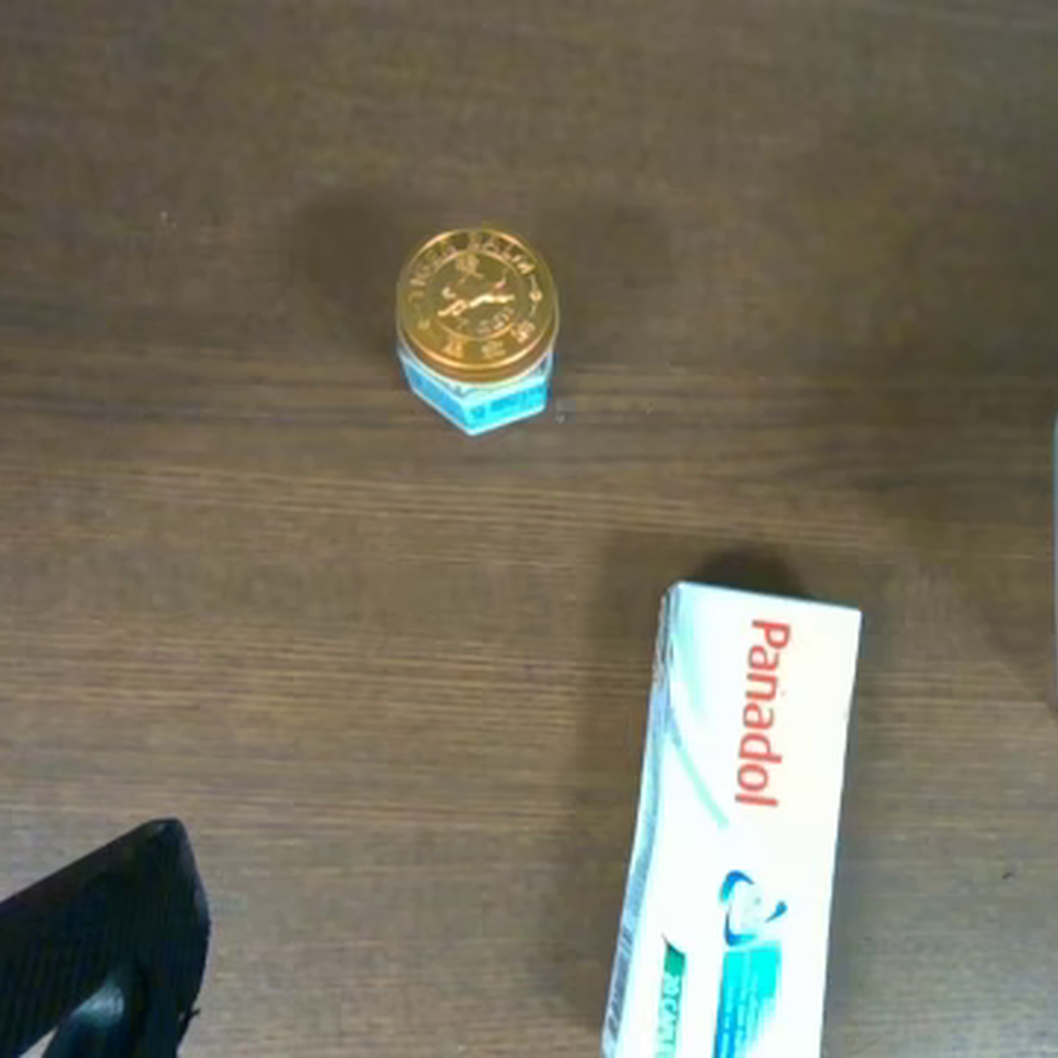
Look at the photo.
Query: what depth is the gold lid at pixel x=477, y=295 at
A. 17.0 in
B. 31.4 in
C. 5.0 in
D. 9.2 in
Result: D
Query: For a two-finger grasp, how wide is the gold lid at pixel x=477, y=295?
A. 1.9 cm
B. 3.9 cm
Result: B
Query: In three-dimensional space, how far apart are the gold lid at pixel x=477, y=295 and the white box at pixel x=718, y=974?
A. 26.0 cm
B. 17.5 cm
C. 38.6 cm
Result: B
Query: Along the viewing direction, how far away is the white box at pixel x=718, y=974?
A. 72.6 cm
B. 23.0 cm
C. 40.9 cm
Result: B
